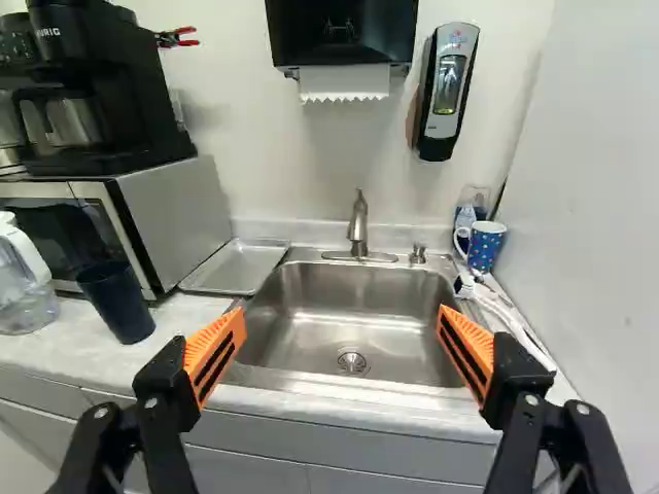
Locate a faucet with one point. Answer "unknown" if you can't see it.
<358, 221>
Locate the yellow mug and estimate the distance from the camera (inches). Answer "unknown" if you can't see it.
unknown
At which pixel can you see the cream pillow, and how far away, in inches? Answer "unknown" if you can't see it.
unknown
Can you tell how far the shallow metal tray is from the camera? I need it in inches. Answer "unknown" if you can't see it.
30.2 inches
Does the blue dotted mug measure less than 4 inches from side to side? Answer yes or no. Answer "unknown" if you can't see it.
No
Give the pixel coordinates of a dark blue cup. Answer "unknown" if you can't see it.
<117, 300>
